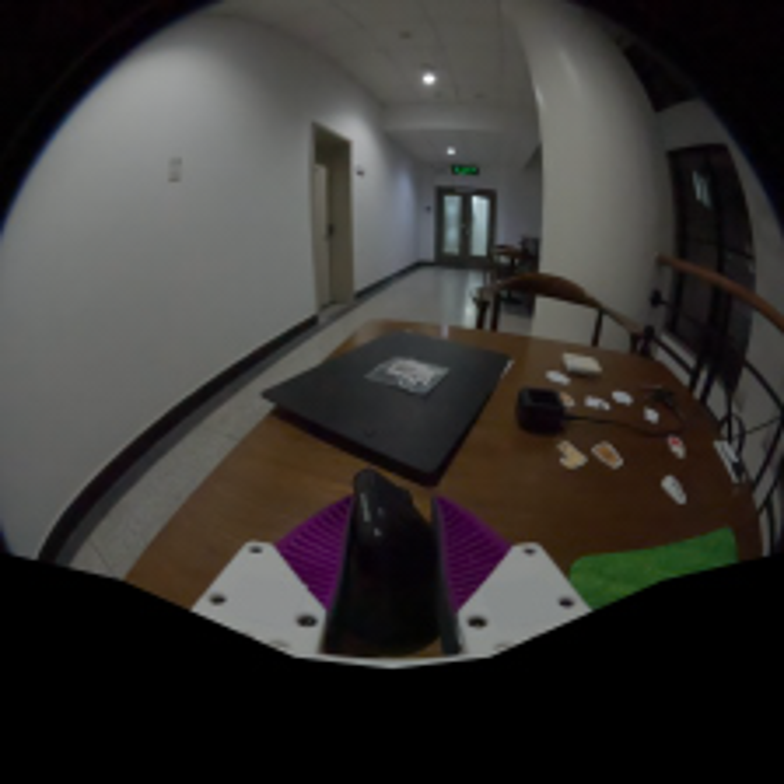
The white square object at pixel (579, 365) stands 0.018 meters high.
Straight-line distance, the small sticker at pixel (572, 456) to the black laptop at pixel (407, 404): 0.192 meters.
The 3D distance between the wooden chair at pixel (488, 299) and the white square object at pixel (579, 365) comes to 0.511 meters.
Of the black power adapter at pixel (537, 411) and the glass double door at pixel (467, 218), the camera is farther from the glass double door.
